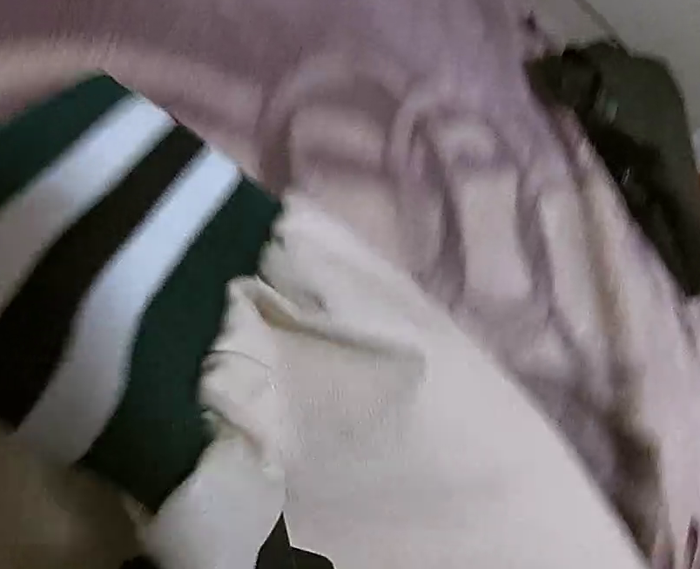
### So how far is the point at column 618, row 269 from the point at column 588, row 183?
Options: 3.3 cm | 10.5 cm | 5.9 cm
5.9 cm

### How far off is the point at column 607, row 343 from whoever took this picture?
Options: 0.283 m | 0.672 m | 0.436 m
0.283 m

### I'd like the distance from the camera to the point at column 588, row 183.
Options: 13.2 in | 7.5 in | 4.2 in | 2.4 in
13.2 in

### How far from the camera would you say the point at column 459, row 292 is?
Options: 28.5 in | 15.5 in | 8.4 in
8.4 in

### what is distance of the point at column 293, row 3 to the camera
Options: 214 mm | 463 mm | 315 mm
214 mm

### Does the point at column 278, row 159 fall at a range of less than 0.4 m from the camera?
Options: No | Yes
Yes

